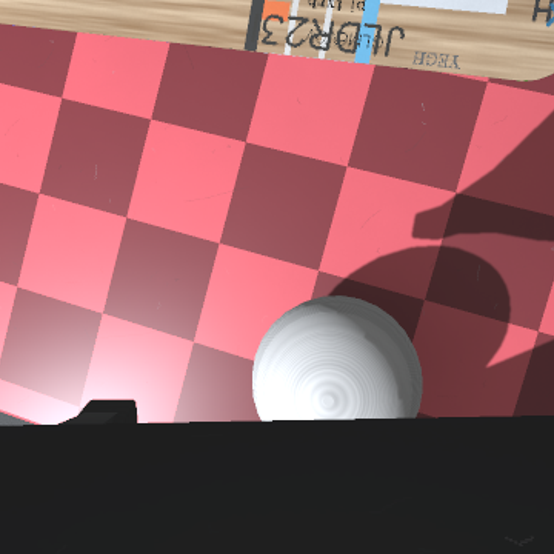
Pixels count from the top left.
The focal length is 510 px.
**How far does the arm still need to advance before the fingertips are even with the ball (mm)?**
31 mm along the approach axis.

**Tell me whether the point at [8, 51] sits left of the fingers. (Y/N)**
Y

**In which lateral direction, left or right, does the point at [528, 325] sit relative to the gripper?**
It's right for the point at [528, 325].

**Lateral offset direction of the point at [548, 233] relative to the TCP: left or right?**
Going by the photo, right.

